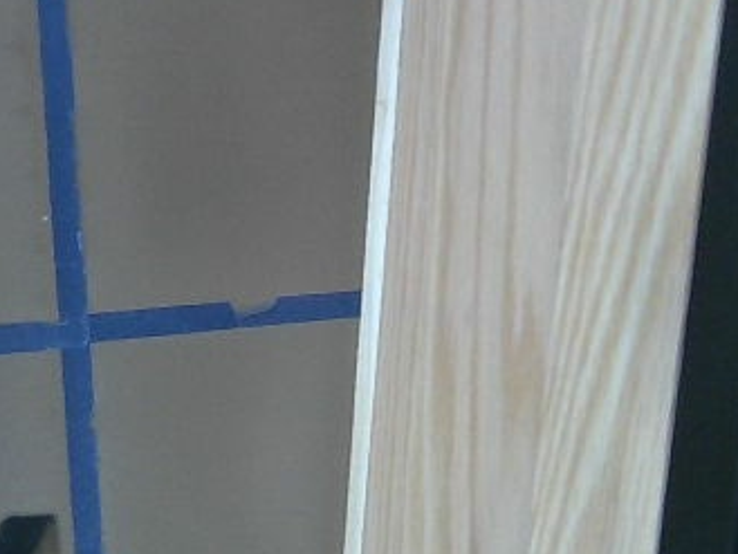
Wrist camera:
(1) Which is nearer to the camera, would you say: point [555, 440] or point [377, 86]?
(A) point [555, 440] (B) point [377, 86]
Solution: (A)
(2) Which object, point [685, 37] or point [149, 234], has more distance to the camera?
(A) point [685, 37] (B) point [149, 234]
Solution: (B)
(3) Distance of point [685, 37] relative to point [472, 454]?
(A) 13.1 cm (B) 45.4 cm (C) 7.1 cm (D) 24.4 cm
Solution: (A)
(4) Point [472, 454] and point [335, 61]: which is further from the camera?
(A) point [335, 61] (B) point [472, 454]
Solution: (A)
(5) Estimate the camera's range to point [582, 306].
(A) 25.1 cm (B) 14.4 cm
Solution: (A)
